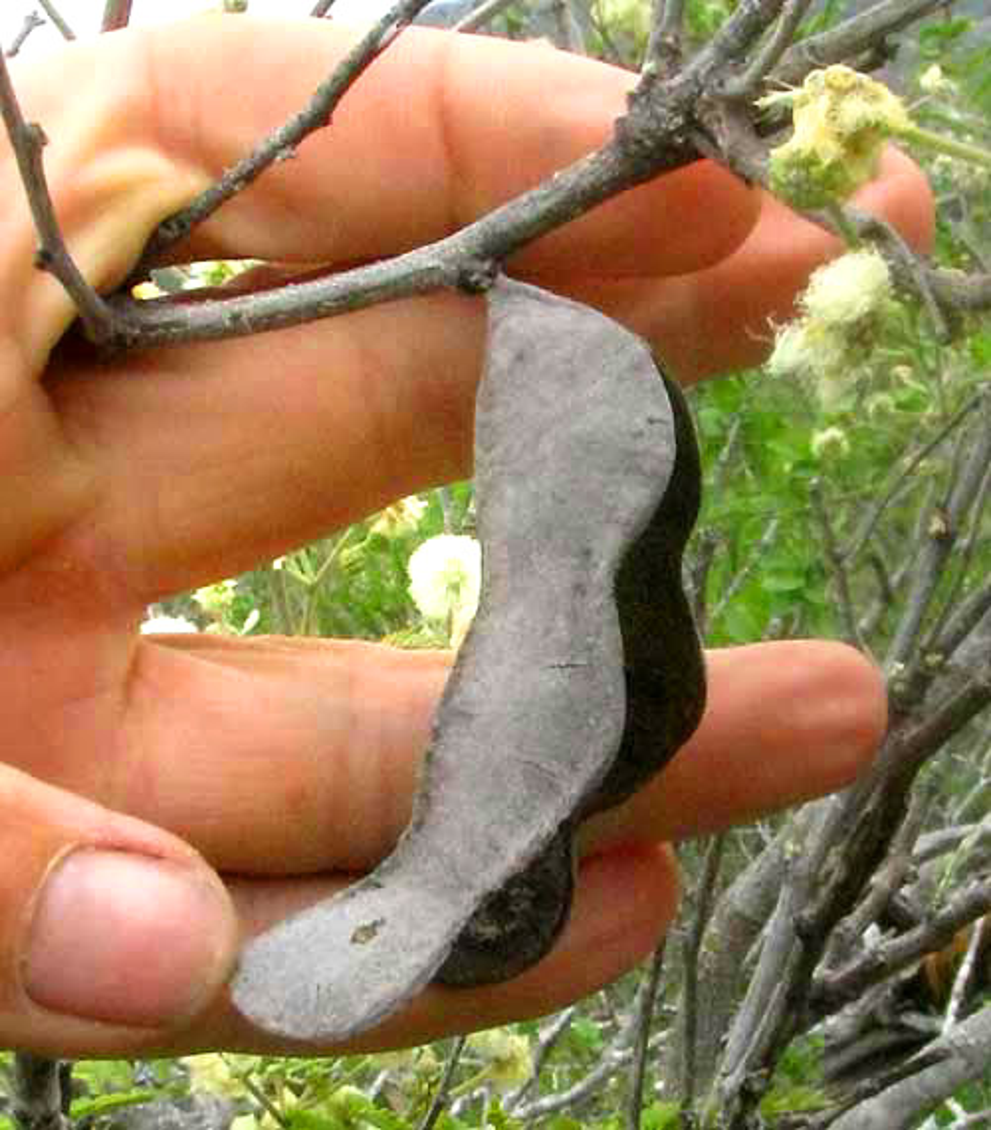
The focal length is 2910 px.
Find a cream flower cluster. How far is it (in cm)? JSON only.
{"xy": [835, 322], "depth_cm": 24.8}
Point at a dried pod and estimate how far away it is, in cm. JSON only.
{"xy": [524, 678], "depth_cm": 23.3}
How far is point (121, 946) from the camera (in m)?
0.251
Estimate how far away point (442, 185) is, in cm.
29.0
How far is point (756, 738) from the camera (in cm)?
29.3
